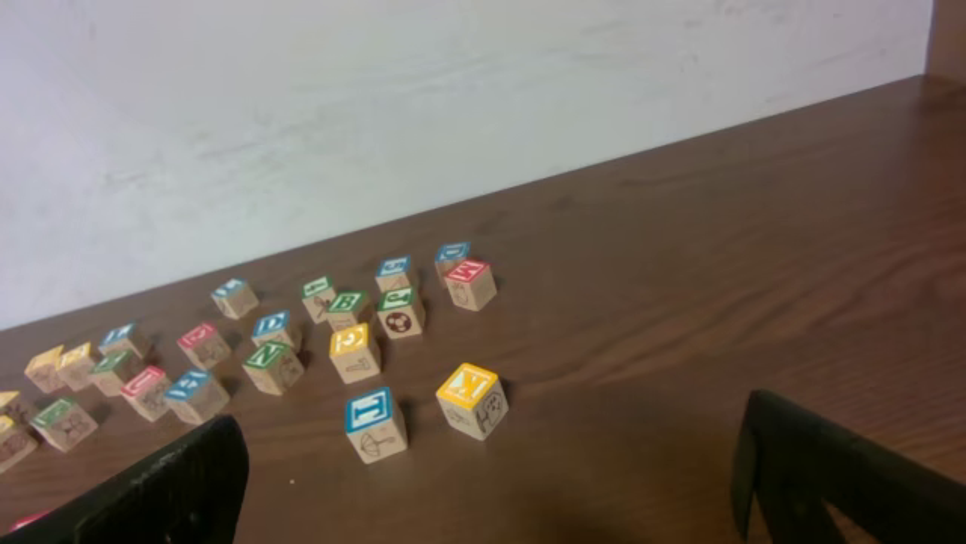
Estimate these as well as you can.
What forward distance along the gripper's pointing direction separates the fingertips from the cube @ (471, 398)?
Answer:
6.4 inches.
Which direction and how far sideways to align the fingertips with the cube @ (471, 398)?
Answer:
Left by 0.2 inches.
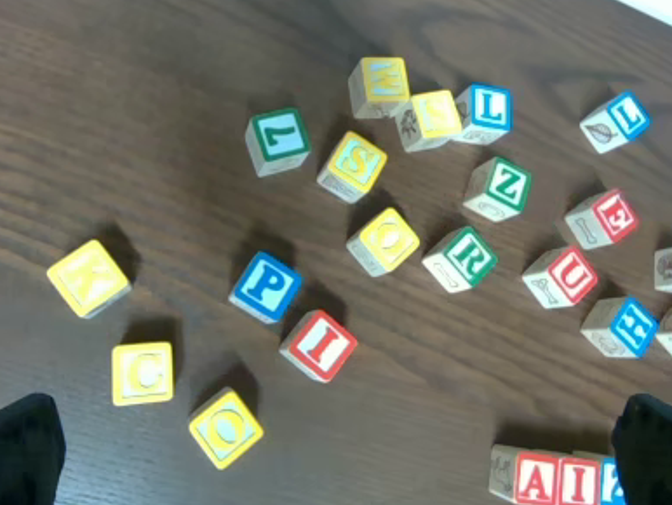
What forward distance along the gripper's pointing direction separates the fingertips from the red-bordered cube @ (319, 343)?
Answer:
7.4 inches.
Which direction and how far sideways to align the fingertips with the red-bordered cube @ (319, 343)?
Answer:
Left by 0.3 inches.
